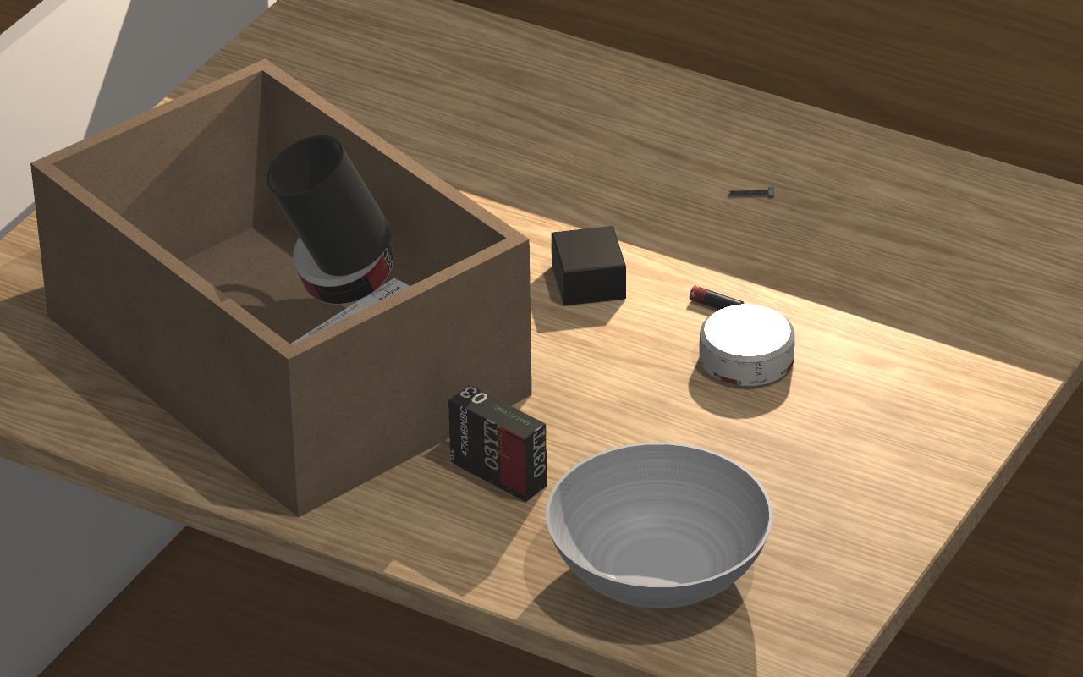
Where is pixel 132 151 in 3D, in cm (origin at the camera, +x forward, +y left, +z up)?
(339.6, 37.0, 16.9)

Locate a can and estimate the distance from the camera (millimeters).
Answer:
[746, 345], 3337 millimeters

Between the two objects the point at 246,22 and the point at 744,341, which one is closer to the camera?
the point at 744,341

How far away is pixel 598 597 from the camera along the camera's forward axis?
10.244 ft

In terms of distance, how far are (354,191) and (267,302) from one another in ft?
0.78

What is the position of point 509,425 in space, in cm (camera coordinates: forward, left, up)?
(319.4, 2.7, -7.4)

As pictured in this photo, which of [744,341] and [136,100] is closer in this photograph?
[744,341]

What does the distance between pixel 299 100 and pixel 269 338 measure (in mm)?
367

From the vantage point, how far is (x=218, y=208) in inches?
137.95

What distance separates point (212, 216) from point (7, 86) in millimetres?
265

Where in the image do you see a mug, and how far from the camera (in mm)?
[328, 205], 3238 mm

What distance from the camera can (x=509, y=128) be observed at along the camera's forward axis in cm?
368.1

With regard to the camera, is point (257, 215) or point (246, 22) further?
point (246, 22)

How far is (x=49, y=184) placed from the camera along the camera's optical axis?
332.7 centimetres

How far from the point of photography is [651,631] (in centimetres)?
308.7

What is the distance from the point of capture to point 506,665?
4000 millimetres

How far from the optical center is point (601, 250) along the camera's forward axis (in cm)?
344.7

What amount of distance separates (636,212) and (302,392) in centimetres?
54.1

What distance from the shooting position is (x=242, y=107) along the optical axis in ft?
11.36
